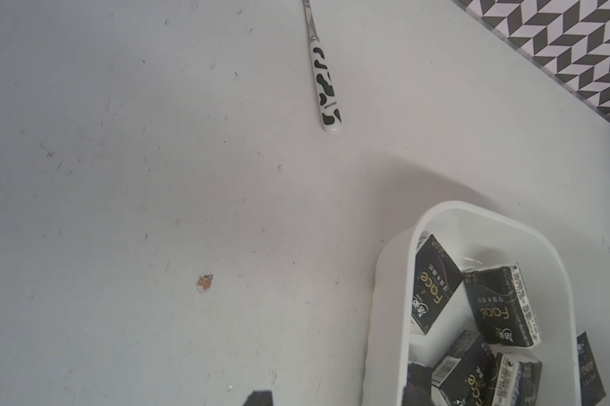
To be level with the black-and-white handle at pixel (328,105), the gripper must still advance 22.8 cm.
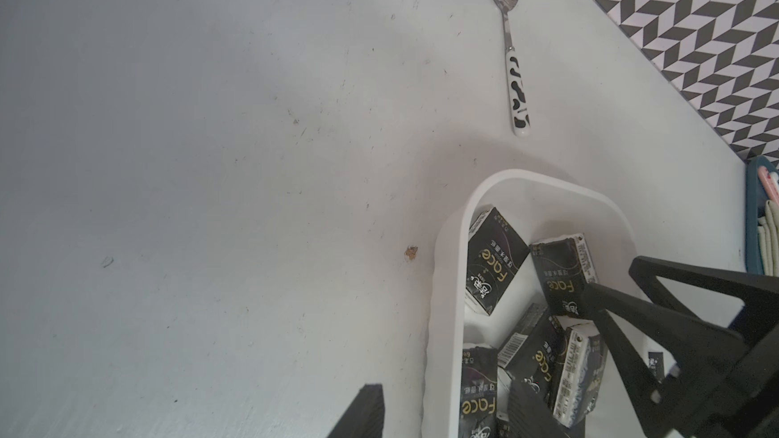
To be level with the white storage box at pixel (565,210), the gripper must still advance 16.4 cm.
